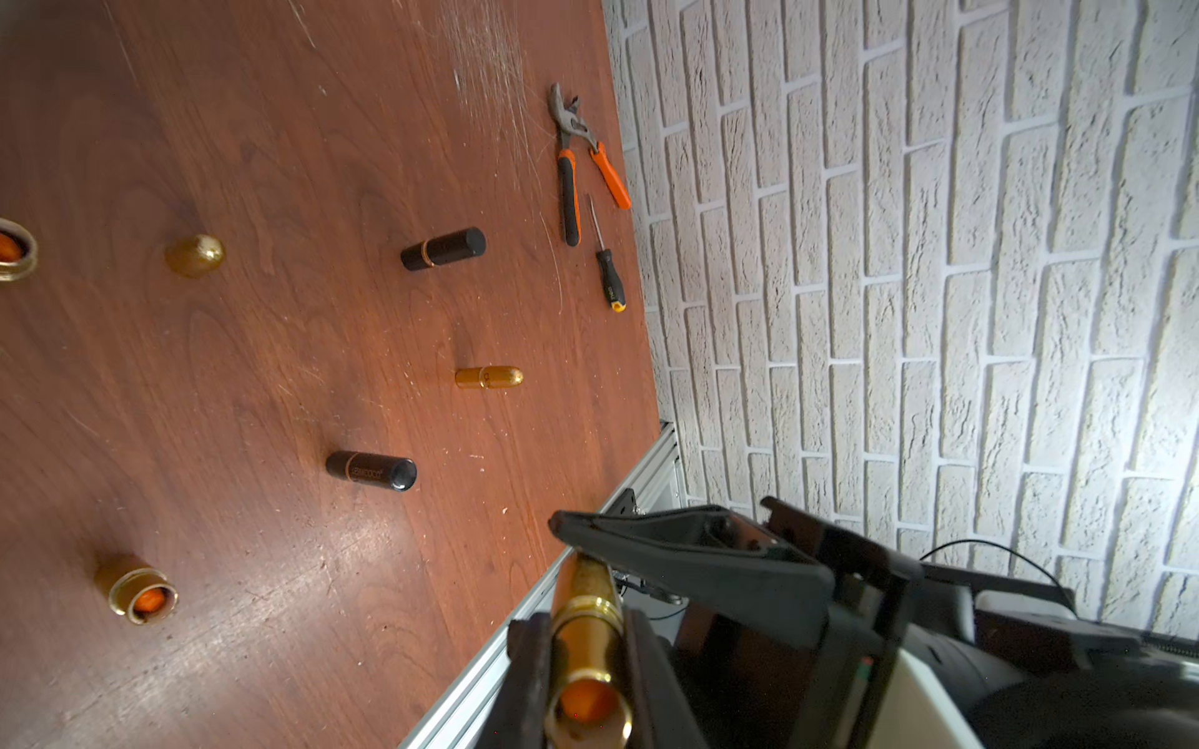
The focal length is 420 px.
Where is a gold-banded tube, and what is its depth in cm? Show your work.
Pixel: (589, 716)
Endpoints: (552, 650), (624, 650)
Apparent size = 624 - 552 = 72 px
Actual size ~ 1.3 cm
Distance from the camera = focal length * actual size / apparent size = 420 * 1.3 / 72 = 7.6 cm
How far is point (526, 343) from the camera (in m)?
0.48
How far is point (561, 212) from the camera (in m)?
0.54
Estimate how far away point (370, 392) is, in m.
0.33
